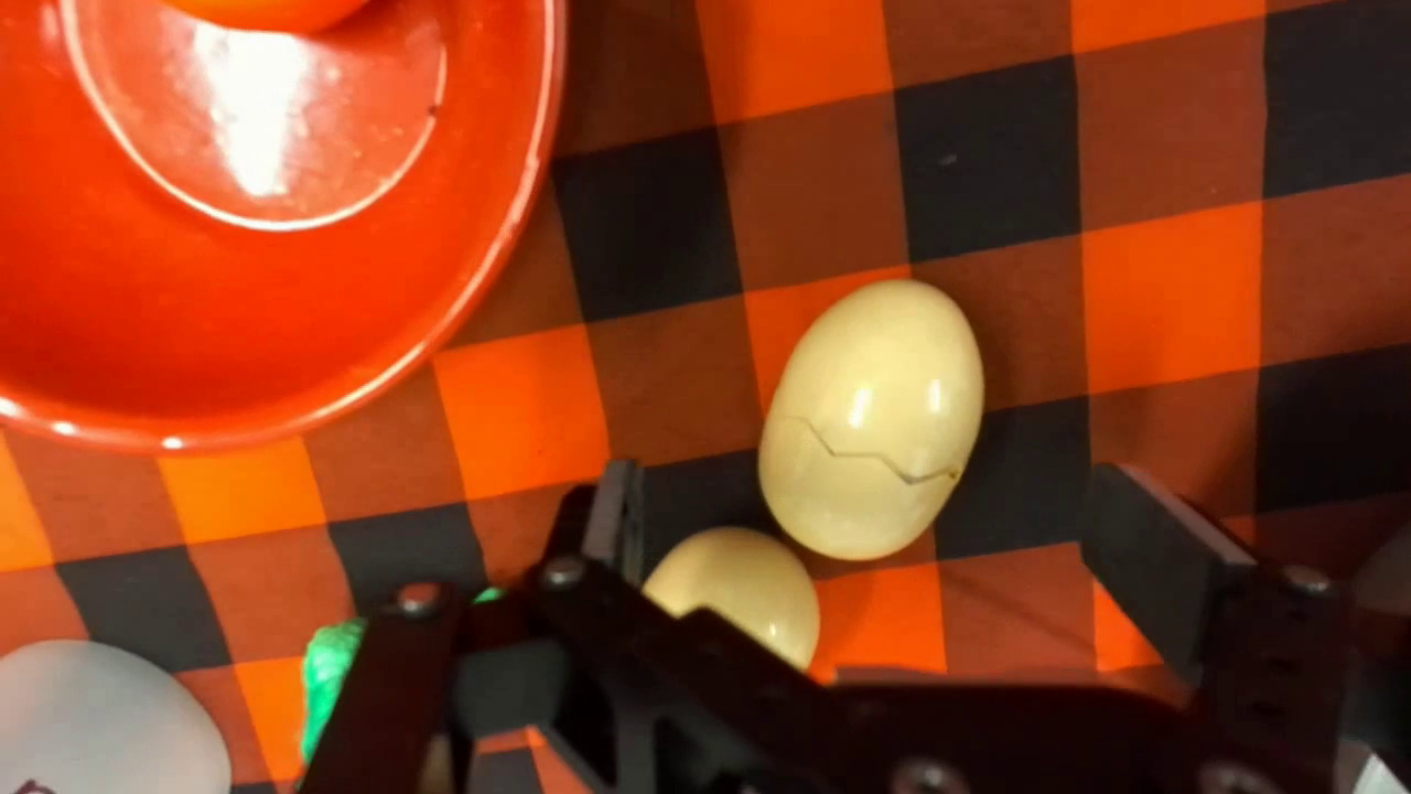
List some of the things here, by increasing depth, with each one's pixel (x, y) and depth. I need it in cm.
- white round object: [872, 421], 15.9 cm
- white round object: [751, 579], 18.7 cm
- red bowl: [212, 237], 19.2 cm
- white round object: [77, 717], 21.1 cm

